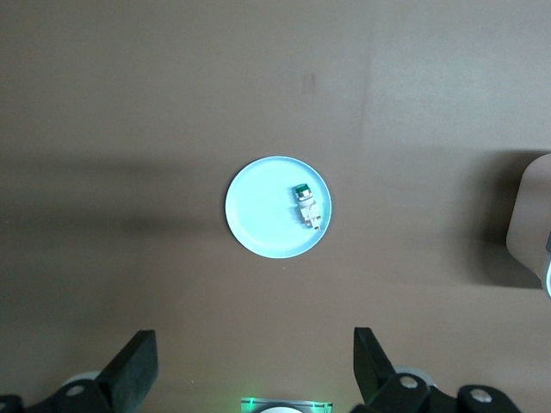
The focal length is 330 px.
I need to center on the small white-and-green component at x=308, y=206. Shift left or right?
Right.
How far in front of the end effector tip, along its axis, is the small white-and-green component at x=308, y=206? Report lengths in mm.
403 mm.
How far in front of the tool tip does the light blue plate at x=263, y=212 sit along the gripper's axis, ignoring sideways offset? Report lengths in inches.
17.2 in.
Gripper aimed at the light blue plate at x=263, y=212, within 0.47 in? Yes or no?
No.
